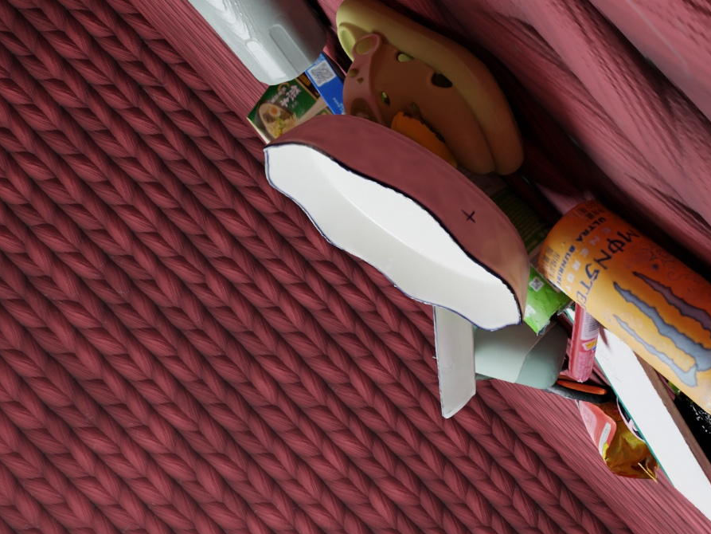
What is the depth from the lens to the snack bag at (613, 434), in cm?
97.7
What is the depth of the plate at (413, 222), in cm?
49.7
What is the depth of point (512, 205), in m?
0.550
